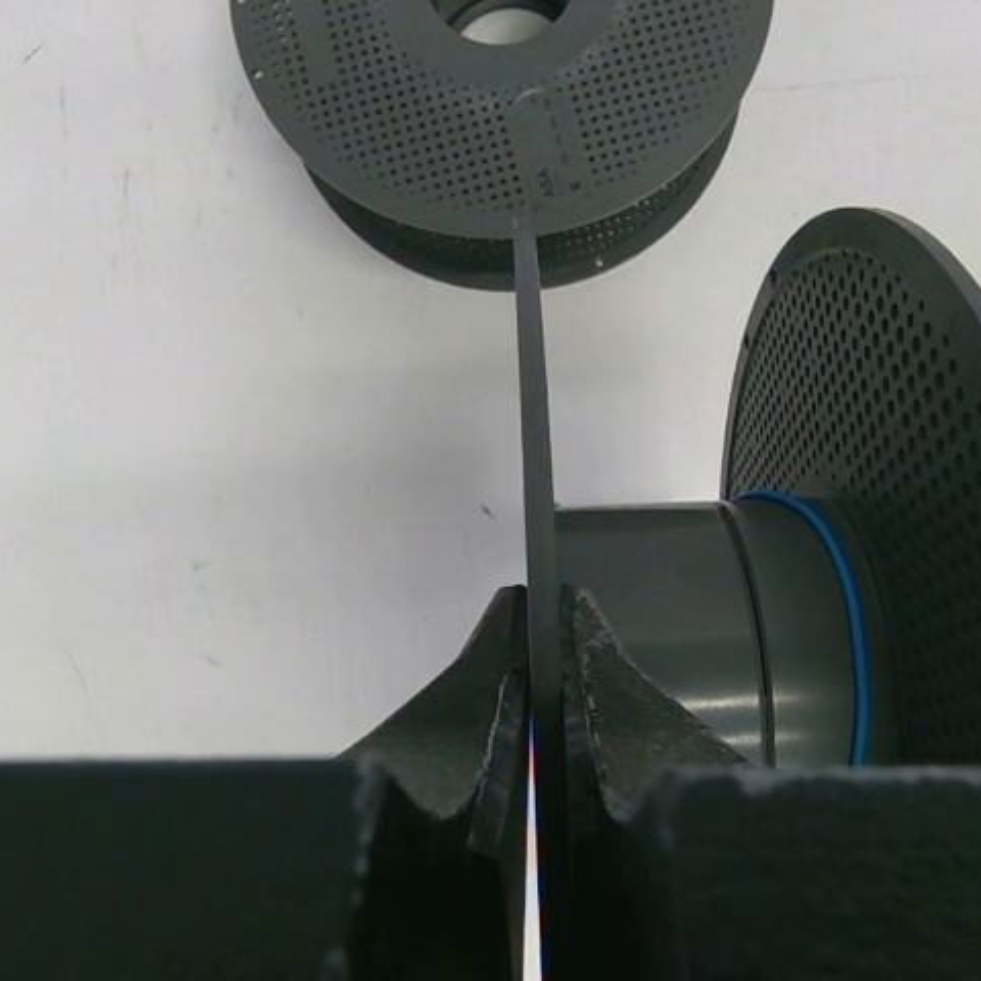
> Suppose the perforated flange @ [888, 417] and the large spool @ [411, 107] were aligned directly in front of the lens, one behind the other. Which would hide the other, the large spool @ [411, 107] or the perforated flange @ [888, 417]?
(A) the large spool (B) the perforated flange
(B)
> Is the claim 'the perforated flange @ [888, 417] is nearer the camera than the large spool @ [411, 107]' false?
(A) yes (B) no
(B)
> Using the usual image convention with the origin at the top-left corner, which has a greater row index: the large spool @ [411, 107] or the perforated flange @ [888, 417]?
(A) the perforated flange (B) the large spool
(A)
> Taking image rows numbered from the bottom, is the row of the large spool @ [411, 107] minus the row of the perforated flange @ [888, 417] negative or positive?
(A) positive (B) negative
(A)
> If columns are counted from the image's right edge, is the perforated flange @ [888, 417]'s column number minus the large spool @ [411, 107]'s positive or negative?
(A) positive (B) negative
(B)
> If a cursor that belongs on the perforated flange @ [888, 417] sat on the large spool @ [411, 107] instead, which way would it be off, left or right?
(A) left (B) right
(A)
